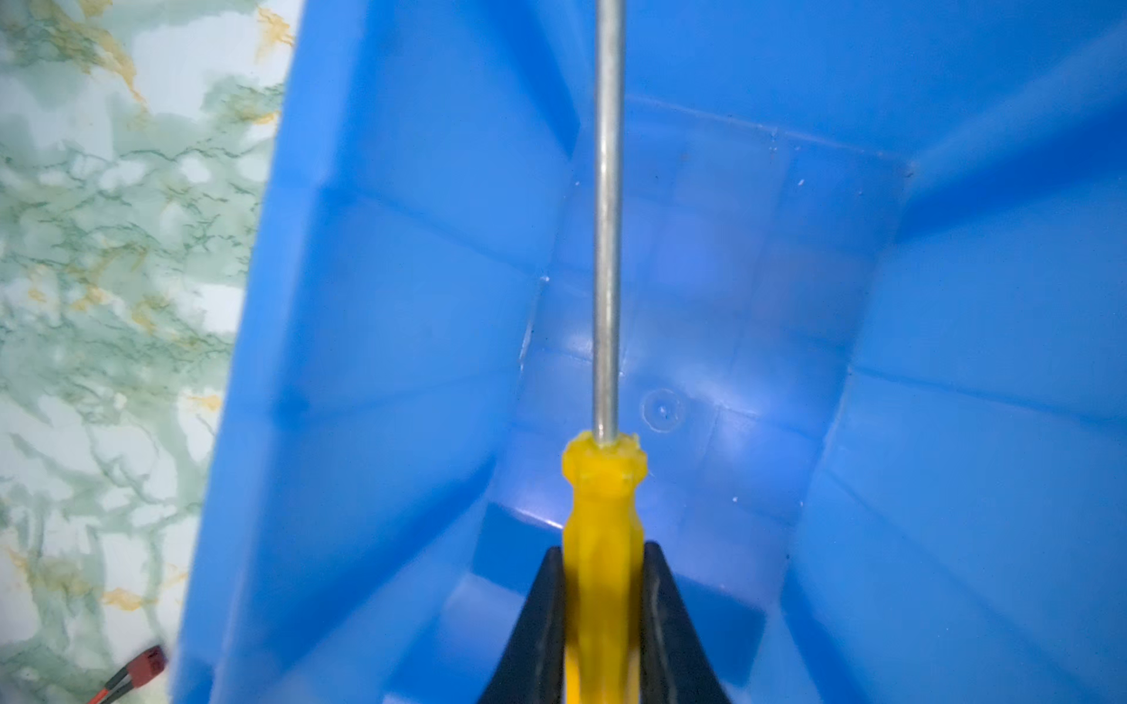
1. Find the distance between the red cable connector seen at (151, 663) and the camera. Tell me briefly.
About 207 millimetres.
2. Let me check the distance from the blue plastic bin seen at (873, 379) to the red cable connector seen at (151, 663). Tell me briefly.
366 millimetres
